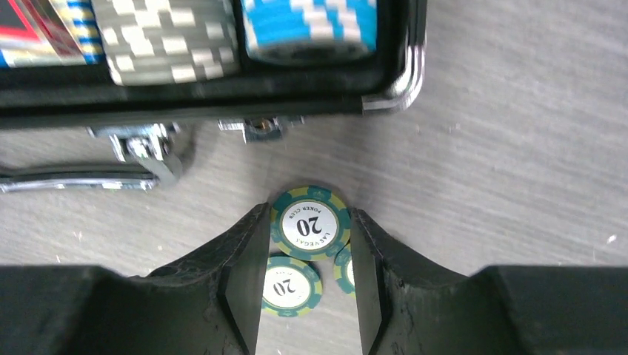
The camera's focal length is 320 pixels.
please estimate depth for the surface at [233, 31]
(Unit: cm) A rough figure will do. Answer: Approximately 10 centimetres
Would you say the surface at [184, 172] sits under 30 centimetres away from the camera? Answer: Yes
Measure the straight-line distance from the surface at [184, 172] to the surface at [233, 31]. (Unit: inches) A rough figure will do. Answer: Approximately 3 inches
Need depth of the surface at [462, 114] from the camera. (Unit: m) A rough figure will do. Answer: Approximately 0.13 metres
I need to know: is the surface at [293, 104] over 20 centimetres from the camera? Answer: No
